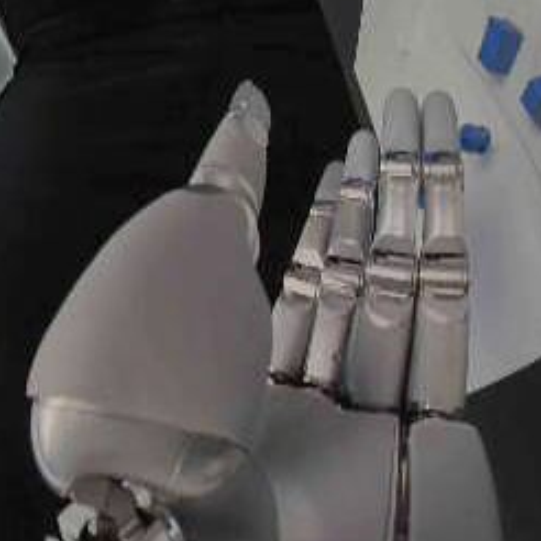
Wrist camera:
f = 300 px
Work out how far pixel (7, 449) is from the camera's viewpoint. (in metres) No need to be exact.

~0.65m

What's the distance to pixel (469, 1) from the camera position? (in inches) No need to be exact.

~5in

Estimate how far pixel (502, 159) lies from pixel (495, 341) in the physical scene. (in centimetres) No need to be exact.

~9cm

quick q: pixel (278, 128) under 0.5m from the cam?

No

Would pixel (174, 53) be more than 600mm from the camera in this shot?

Yes

